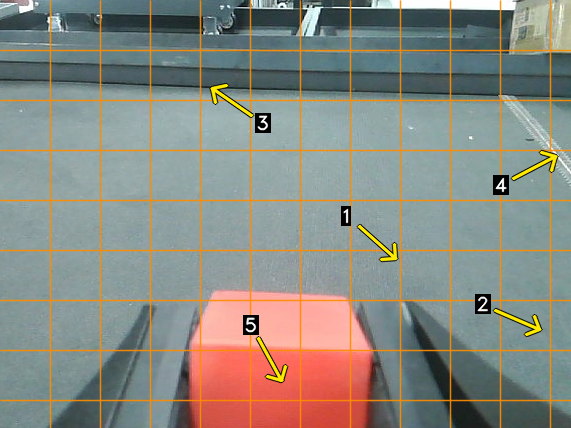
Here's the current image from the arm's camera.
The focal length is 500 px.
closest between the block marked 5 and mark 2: block marked 5
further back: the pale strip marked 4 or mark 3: mark 3
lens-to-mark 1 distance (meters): 0.533
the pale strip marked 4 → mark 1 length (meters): 0.354
